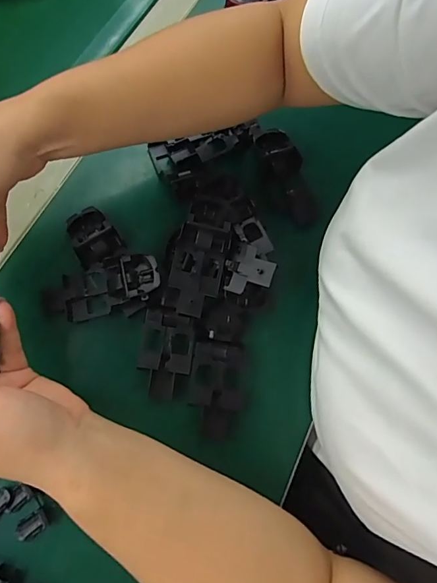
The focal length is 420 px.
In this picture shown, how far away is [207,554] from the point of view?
28.0 centimetres

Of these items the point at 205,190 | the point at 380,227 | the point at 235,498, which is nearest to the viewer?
the point at 380,227

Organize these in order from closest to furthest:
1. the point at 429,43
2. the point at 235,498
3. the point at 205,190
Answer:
the point at 429,43 < the point at 235,498 < the point at 205,190

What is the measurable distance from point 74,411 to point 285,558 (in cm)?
16.0

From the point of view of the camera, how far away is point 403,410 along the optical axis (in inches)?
10.53

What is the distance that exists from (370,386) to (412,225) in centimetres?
10.2

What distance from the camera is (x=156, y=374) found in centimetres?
35.8

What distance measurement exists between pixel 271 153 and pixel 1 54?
0.360m

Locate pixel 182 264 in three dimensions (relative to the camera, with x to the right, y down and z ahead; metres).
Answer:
(-0.033, -0.027, 0.371)

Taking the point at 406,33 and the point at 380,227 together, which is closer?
the point at 406,33

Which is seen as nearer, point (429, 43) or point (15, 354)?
point (429, 43)

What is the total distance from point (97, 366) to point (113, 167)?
18.7 cm

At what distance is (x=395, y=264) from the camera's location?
26.8cm

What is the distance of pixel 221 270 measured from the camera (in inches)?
14.77

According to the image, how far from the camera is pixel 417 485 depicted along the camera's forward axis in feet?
0.846

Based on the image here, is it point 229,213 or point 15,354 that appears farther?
point 229,213

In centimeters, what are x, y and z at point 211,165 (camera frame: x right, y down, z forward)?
(-0.8, -12.6, 39.9)

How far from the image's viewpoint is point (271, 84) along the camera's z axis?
30.5 cm

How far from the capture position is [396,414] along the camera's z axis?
0.888 feet

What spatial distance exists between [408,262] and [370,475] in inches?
5.00

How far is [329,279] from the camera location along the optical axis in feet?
1.064

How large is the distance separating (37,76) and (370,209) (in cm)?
46.6

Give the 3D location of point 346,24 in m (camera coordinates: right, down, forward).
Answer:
(0.079, -0.167, 0.248)
